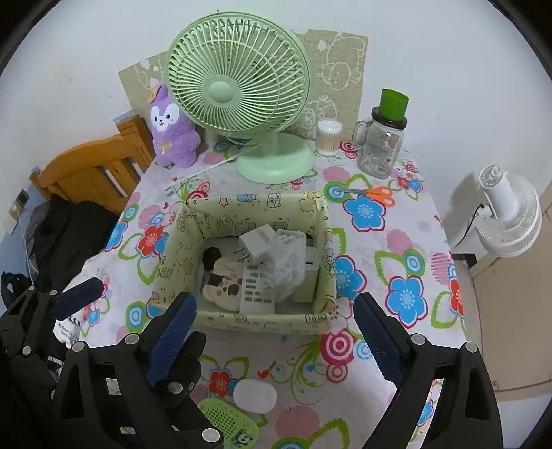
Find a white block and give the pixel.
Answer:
(307, 273)

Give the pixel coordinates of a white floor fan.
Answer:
[507,218]

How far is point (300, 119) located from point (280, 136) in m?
0.069

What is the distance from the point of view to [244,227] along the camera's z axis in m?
0.309

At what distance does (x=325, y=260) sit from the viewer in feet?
0.721

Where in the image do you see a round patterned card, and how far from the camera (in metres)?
[226, 282], 0.289 metres

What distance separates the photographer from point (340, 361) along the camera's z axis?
9.35 inches

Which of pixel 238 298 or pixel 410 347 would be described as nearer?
pixel 410 347

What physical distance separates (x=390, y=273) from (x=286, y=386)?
22.8cm

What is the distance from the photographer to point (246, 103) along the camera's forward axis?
0.239 m

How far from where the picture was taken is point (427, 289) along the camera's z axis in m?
0.273

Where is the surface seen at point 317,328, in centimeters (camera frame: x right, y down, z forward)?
(4.4, 9.5, 20.1)

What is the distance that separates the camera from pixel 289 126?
0.482 m

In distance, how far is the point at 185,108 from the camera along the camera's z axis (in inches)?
10.97

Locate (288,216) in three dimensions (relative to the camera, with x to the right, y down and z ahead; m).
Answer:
(0.019, -0.027, 0.286)

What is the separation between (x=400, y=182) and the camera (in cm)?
40.1

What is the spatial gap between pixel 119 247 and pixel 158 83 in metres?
0.405

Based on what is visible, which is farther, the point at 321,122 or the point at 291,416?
the point at 321,122

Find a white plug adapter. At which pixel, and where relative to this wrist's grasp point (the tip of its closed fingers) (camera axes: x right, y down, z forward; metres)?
[257, 247], offset (-0.023, -0.022, 0.140)

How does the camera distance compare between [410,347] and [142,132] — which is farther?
[142,132]

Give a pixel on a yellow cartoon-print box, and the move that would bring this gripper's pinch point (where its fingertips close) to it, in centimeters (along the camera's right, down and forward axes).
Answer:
(262,319), offset (-1.2, 4.0, 5.5)

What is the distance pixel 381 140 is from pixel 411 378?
1.307 feet
